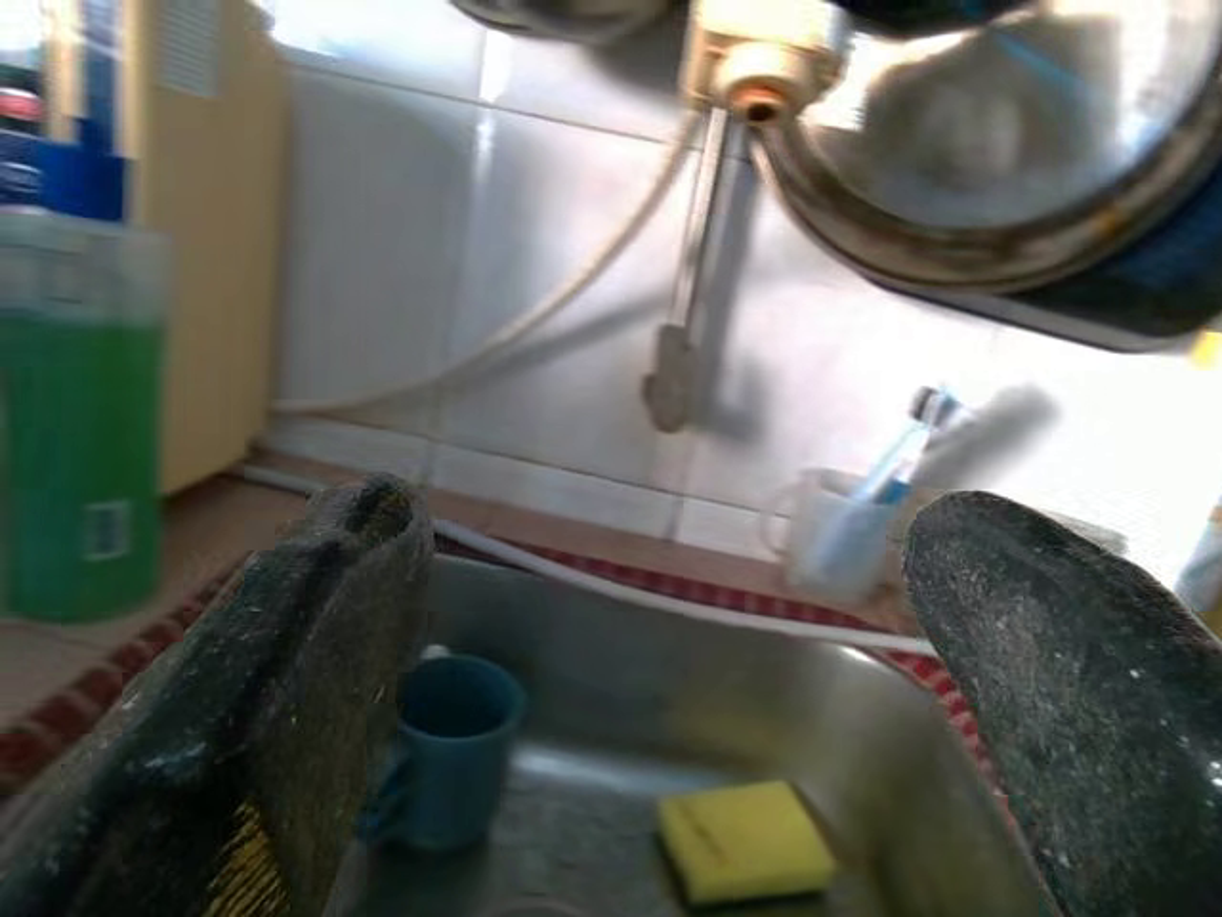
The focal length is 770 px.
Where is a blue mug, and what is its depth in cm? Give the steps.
Location: (453, 747)
Edges: (453, 851), (465, 653)
Size in pixels = sqrt((465 - 453)**2 + (851 - 653)**2) = 198 px
Actual size ~ 11.5 cm
Distance = focal length * actual size / size in pixels = 770 * 11.5 / 198 = 44.7 cm
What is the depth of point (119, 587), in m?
0.347
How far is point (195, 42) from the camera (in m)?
0.377
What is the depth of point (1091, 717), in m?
0.068
